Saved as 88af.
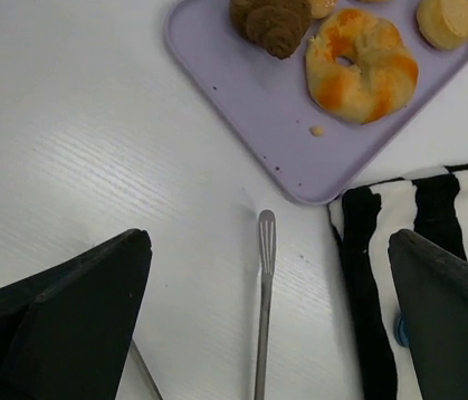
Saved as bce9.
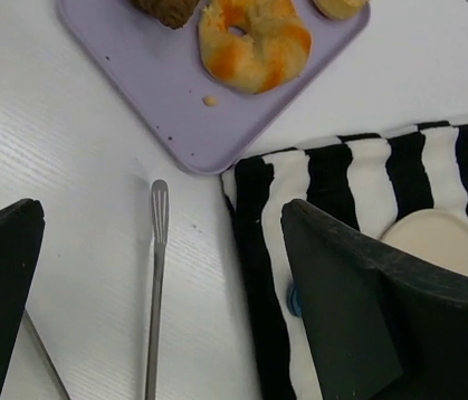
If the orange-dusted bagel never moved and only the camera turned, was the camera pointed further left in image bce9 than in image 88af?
no

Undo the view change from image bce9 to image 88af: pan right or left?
right

